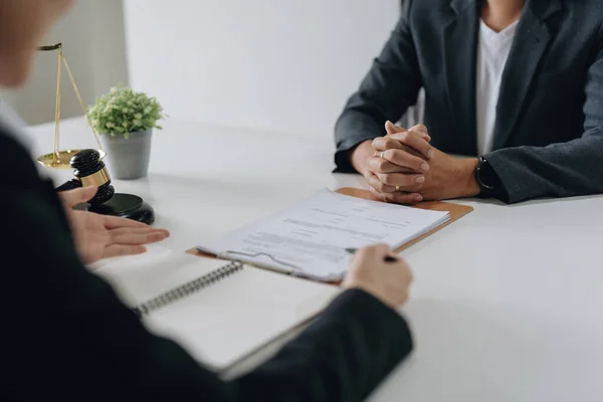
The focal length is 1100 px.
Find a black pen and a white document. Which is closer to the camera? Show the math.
Black pen: at (386, 258), depth ≈ 107.4 cm
White document: at (324, 234), depth ≈ 128.9 cm
Depths: 107.4 < 128.9
Answer: black pen
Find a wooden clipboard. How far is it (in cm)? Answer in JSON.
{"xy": [425, 205], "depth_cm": 147.1}
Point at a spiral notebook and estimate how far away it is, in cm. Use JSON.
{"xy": [214, 303], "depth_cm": 108.2}
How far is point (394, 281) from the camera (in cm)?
104.8
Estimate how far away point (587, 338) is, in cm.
106.3
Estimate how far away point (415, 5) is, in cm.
185.9
